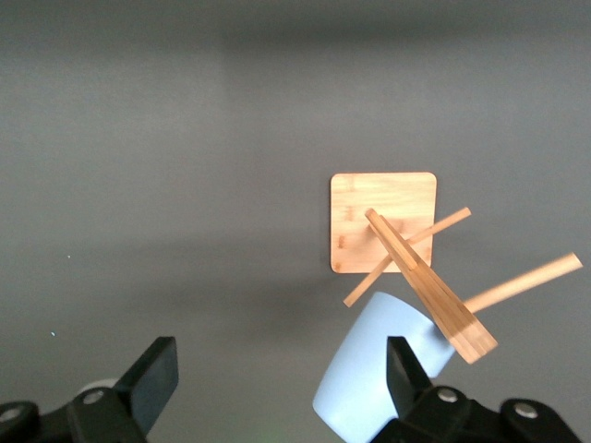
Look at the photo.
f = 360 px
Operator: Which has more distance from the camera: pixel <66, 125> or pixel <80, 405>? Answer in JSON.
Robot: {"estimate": "pixel <66, 125>"}
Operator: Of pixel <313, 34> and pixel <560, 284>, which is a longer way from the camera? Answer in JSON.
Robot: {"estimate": "pixel <560, 284>"}
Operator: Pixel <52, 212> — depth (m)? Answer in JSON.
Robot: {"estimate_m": 0.580}
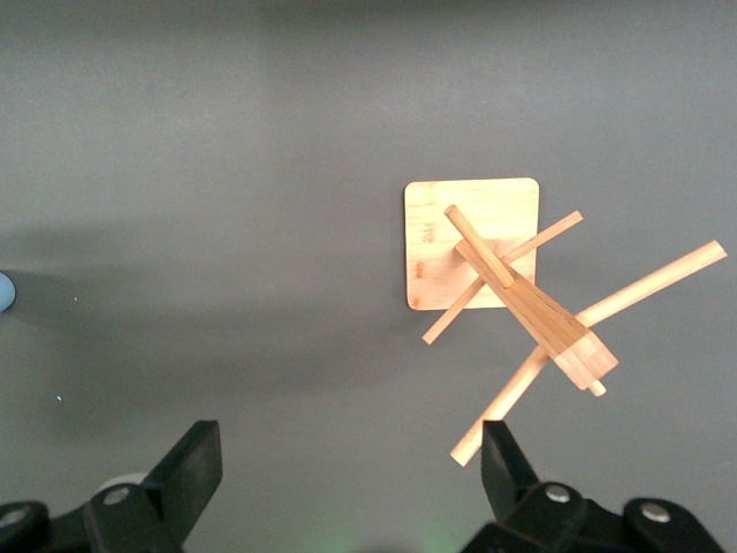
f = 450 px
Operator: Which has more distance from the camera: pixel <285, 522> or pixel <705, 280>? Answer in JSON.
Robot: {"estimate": "pixel <285, 522>"}
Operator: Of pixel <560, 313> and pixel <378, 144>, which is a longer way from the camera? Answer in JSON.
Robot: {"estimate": "pixel <378, 144>"}
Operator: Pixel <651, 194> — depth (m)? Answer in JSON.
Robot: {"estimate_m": 0.545}
